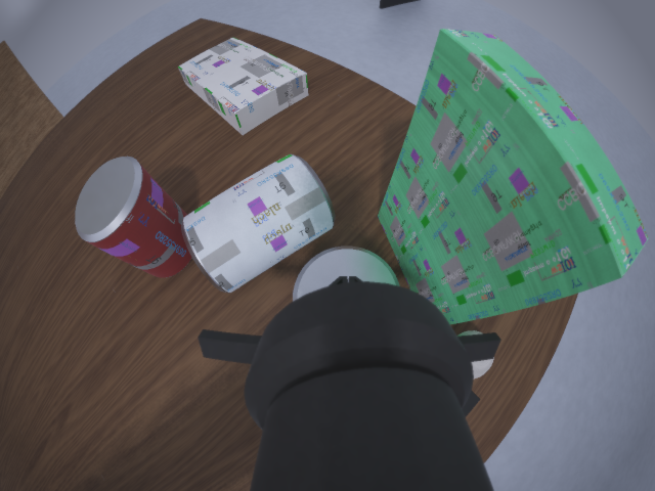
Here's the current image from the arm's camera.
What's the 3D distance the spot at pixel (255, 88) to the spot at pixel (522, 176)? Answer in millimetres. 303 mm
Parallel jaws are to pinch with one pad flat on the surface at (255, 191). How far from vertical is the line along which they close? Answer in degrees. 5 deg
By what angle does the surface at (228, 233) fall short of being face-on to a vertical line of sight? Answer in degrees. 22 deg
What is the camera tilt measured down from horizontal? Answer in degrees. 70 deg
